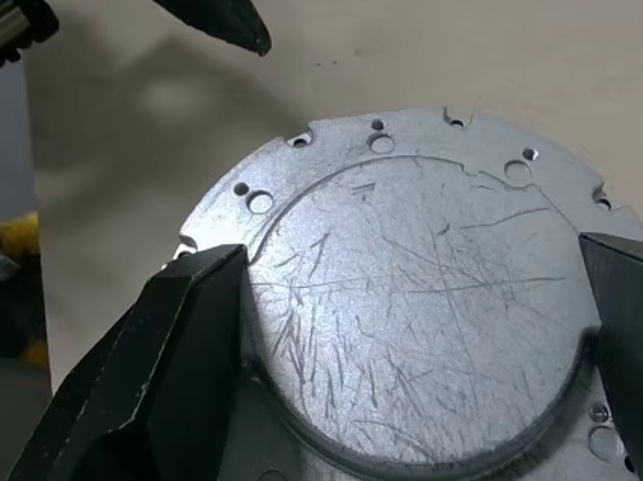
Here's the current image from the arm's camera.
Prompt: Give me the range from the camera to the lid at pixel [415, 312].
[A] 0.095 metres
[B] 0.189 metres
[C] 0.024 metres
[D] 0.048 metres
Response: [A] 0.095 metres

Prompt: Camera distance of pixel [346, 186]?
[A] 0.057 metres
[B] 0.106 metres
[C] 0.030 metres
Response: [B] 0.106 metres

Prompt: Which is closer to where the photo was taken from, pixel [258, 480] or pixel [52, 223]?
[A] pixel [52, 223]
[B] pixel [258, 480]
Response: [B] pixel [258, 480]

Prompt: Does pixel [527, 77] appear deeper in the image than pixel [604, 416]?
[A] Yes
[B] No
Response: [A] Yes

Prompt: What's the distance from my viewpoint to pixel [550, 318]?
[A] 0.157 metres
[B] 0.093 metres
[C] 0.265 metres
Response: [B] 0.093 metres

Prompt: What distance is pixel [375, 232] from the camera at?
[A] 0.025 metres
[B] 0.102 metres
[C] 0.040 metres
[D] 0.064 metres
Response: [B] 0.102 metres

